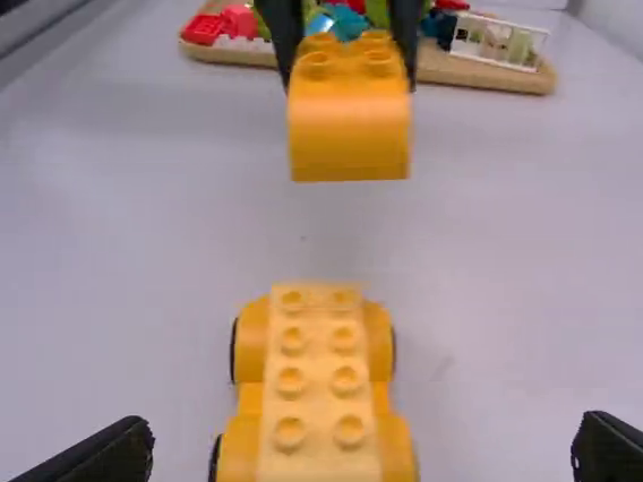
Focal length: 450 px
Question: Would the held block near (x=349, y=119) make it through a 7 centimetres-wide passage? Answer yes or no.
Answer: yes

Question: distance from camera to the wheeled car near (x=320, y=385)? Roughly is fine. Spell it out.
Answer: thirteen centimetres

